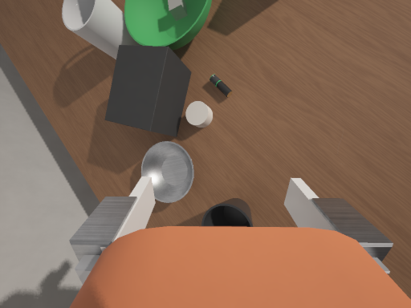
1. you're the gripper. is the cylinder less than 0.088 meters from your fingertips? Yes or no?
no
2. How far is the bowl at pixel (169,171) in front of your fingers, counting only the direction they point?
0.216 meters
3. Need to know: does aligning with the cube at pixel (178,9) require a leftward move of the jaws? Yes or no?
yes
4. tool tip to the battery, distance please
0.248 meters
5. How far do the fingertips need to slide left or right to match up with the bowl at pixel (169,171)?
0.088 meters to the left
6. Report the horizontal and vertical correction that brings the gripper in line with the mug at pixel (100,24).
0.203 meters to the left; 0.155 meters up
